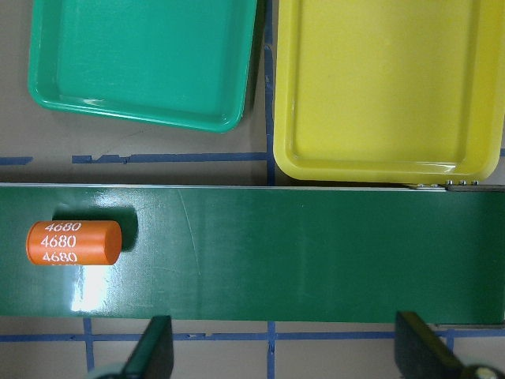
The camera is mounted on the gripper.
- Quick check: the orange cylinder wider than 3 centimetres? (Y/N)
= Y.
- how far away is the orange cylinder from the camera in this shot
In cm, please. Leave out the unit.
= 37.1
